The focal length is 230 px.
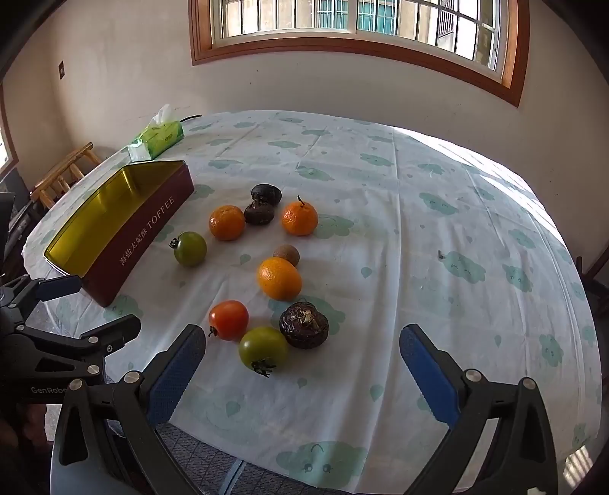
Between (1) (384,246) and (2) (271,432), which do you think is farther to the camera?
(1) (384,246)

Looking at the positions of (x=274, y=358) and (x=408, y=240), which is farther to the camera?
(x=408, y=240)

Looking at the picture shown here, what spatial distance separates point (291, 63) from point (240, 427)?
3.693 feet

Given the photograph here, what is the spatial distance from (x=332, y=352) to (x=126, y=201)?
0.41 m

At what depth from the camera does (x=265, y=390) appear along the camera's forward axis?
0.16m

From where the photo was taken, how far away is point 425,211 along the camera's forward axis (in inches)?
11.85

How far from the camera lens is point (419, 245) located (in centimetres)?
25.7

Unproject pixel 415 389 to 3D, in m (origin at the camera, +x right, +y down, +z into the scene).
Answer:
(0.092, 0.107, 0.154)

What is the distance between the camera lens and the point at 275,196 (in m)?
0.28

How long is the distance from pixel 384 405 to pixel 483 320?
0.14 metres

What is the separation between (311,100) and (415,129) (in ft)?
1.52

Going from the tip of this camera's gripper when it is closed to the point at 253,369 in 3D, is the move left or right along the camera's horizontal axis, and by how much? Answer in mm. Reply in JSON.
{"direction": "left", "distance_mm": 37}

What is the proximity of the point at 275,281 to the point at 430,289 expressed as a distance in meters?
0.16

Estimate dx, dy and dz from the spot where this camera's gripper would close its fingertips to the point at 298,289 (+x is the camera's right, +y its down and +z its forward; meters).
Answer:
(-0.005, -0.010, 0.067)

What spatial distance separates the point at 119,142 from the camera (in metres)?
1.24

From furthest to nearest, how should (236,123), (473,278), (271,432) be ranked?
1. (236,123)
2. (473,278)
3. (271,432)

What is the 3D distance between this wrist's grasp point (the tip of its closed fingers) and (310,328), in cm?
4.6

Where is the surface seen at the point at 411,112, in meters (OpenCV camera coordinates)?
(0.446, -0.603, 0.752)

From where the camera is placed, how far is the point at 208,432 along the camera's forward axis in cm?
13.2

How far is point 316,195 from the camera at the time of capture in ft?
1.04

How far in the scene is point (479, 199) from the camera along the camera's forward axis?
33.8cm

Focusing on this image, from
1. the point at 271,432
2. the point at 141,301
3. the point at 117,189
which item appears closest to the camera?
the point at 271,432

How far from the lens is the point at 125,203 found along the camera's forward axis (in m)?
0.32

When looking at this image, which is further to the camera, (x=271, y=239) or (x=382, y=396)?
(x=271, y=239)

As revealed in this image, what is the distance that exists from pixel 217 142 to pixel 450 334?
556 mm

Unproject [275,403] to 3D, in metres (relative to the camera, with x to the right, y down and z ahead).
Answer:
(-0.021, 0.109, 0.152)

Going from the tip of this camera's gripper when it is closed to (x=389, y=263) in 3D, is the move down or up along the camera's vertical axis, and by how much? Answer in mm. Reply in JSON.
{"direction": "up", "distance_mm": 32}
